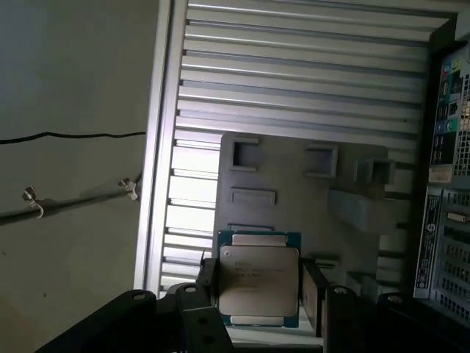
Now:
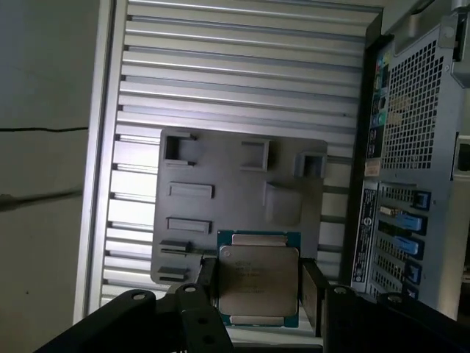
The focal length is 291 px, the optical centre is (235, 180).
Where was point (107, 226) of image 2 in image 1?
[165, 233]
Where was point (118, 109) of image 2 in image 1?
[176, 114]
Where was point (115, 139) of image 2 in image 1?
[173, 144]
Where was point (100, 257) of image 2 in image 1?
[157, 264]
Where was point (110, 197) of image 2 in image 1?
[168, 203]
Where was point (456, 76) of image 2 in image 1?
out of view
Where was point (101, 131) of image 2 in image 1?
[158, 136]
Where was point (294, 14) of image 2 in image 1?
[356, 19]
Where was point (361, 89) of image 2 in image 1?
[425, 94]
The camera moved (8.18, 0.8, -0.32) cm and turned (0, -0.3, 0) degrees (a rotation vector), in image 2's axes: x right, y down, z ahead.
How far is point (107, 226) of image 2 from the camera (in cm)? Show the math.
Match in image 1: (165, 233)
Lens distortion: small
Without the rotation = (165, 233) rotated by (0, 0.3, 0) degrees = (167, 233)
Parallax in x = 167 − 107 = 60 px
Pixels from centre = 167 − 235 = -68 px
Depth = (focal length × move right − pixels from centre × move ahead) / parallax = (291 × 8.18 − (-68) × (-0.32)) / 60 = (2380.38 − 21.76) / 60 = 2358.62 / 60 = 39.3 cm
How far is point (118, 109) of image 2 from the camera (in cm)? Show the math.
Match in image 1: (176, 114)
Lens distortion: small
Without the rotation = (176, 114) rotated by (0, 0.3, 0) degrees = (178, 114)
Parallax in x = 178 − 118 = 60 px
Pixels from centre = 178 − 235 = -57 px
Depth = (focal length × move right − pixels from centre × move ahead) / parallax = (291 × 8.18 − (-57) × (-0.32)) / 60 = (2380.38 − 18.24) / 60 = 2362.14 / 60 = 39.4 cm
